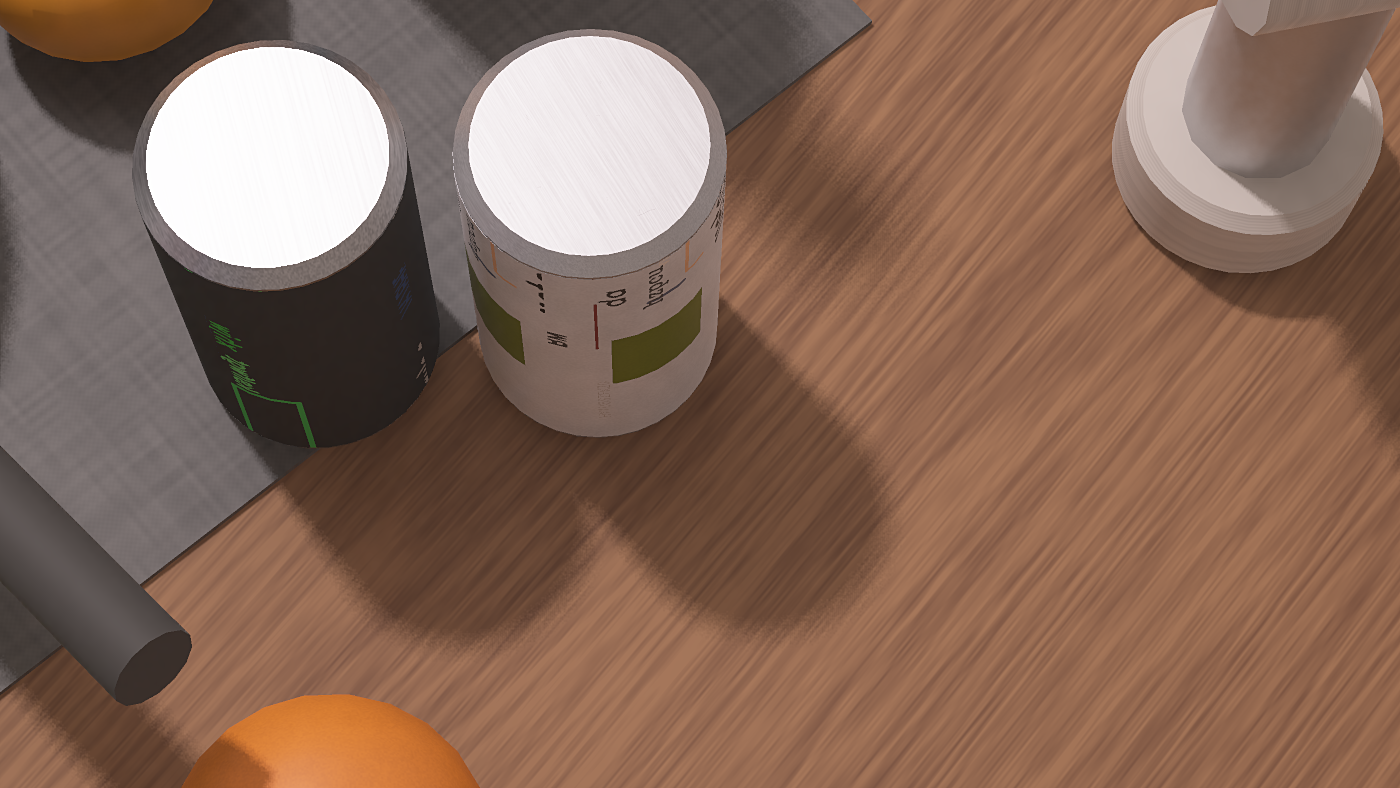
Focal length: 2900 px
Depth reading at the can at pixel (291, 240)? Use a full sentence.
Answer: The can at pixel (291, 240) lies at roughly 686 mm from the camera.
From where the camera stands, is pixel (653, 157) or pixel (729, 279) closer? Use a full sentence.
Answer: Between pixel (653, 157) and pixel (729, 279), the one more in the foreground is pixel (653, 157).
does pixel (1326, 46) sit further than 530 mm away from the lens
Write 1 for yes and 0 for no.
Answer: 1
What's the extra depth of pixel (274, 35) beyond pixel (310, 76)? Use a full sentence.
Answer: The extra depth of pixel (274, 35) over pixel (310, 76) is 140 mm.
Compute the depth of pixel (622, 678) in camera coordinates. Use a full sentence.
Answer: Pixel (622, 678) sits 778 mm from the camera.
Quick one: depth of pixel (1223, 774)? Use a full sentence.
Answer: The camera is separated from pixel (1223, 774) by 772 mm.
